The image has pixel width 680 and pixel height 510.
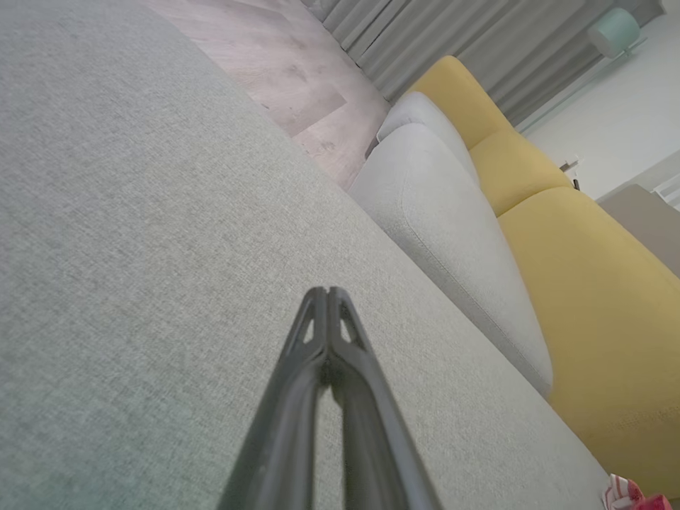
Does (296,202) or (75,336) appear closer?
(75,336)

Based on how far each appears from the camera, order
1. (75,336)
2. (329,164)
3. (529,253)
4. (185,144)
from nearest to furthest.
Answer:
(75,336)
(185,144)
(529,253)
(329,164)

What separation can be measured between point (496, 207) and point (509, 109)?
2.102 meters

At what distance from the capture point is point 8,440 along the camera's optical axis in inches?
3.51

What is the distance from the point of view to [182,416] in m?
0.125

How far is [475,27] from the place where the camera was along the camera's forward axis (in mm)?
3007

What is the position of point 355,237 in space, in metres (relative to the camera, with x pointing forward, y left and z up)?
(0.318, -0.014, 0.016)

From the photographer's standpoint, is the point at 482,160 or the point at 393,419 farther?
the point at 482,160

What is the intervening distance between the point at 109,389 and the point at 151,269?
0.179 feet

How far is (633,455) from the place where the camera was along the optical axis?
2.189 ft

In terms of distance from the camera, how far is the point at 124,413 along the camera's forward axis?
113 millimetres

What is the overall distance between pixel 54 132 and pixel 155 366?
122mm

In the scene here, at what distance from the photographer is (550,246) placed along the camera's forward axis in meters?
1.200

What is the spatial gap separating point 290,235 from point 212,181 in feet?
0.199

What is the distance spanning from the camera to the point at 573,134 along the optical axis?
7.757ft

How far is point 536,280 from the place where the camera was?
110.8 centimetres

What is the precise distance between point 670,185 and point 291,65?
6.101 ft

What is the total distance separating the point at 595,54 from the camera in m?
2.954

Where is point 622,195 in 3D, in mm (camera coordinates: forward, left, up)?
(1628, -1306, 278)

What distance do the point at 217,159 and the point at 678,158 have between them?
6.824ft

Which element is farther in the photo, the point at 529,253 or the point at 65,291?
the point at 529,253

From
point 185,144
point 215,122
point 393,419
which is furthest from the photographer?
point 215,122

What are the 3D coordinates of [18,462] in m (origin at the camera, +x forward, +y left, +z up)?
(0.088, 0.092, -0.060)
